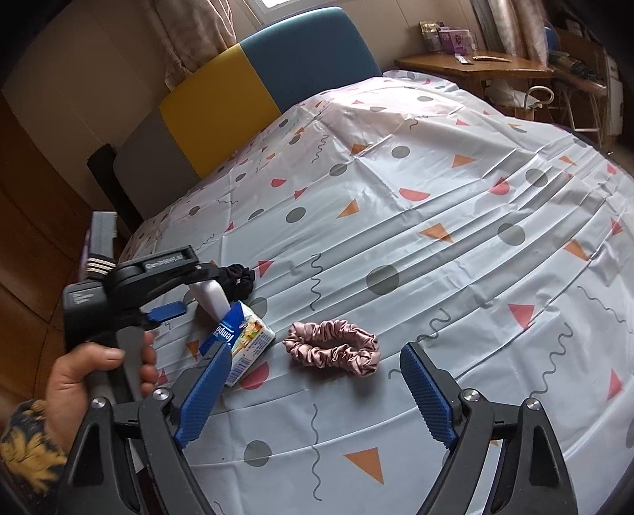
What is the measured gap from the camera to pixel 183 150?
70.4 centimetres

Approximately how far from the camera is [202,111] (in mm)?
624

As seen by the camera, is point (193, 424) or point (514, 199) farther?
point (514, 199)

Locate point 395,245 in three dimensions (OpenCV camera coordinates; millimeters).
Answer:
(78, -31, 228)

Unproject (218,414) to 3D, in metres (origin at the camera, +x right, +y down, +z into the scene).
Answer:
(-0.098, 0.140, 0.204)

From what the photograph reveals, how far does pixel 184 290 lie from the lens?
34.9cm

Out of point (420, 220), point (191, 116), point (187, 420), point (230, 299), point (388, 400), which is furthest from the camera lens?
point (191, 116)

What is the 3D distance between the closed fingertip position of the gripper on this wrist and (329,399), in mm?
79

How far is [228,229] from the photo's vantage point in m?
0.41

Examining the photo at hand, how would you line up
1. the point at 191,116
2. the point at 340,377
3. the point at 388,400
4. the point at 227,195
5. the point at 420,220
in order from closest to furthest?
the point at 388,400
the point at 340,377
the point at 420,220
the point at 227,195
the point at 191,116

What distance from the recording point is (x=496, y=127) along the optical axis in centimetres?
23.5

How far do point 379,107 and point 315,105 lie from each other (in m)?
0.20

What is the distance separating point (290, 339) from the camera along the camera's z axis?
0.20m

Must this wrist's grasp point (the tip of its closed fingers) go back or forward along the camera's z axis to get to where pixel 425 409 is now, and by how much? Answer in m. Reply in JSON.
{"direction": "back", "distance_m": 0.050}

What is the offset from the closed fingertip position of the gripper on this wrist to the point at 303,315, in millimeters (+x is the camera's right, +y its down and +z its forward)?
(-12, 1, 101)

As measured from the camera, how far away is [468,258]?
7.33 inches

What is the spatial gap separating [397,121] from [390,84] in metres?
0.21

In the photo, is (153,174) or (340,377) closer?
(340,377)

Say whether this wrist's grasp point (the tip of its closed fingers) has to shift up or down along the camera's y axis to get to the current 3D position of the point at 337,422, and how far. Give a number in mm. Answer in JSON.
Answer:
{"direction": "down", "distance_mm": 75}

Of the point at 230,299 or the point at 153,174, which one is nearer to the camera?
the point at 230,299

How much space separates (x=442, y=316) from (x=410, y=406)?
74mm

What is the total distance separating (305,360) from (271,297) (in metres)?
0.10

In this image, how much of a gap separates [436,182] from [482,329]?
0.586 feet

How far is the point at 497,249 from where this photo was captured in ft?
0.58

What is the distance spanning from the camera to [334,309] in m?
0.22

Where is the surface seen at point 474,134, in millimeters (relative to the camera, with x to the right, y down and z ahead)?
(216, -194, 237)

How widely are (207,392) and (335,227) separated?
0.758 feet
